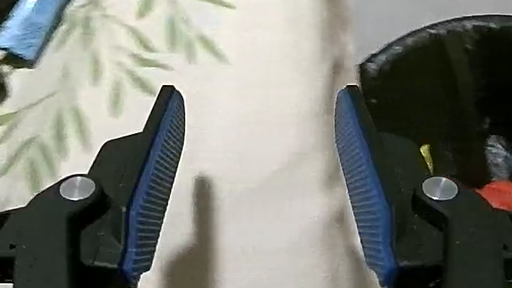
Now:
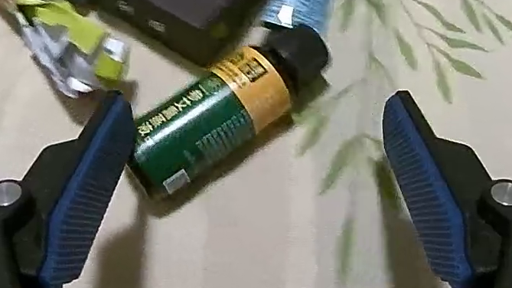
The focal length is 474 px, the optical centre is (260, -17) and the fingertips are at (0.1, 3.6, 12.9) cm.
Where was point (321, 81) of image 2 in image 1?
[3, 93]
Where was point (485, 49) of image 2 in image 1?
[171, 67]
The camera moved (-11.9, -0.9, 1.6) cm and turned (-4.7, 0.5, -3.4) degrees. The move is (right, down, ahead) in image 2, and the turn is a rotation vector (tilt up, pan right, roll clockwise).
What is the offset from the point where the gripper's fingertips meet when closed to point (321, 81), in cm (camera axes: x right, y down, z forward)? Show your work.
Match in image 1: (3, 93)
Lens distortion: too large to triangulate
Depth ≈ 15.6 cm
Right of the camera = (x - centre x) × depth / focal length = (321 - 260) × 15.6 / 474 = 2.0 cm
Down from the camera = (y - centre y) × depth / focal length = (81 - (-17)) × 15.6 / 474 = 3.2 cm
From the fingertips = (right, down, depth) - fingertips = (2.0, 3.2, 15.6) - (0.1, 3.6, 12.9) = (1.9, -0.4, 2.7) cm
Between the fingers? no
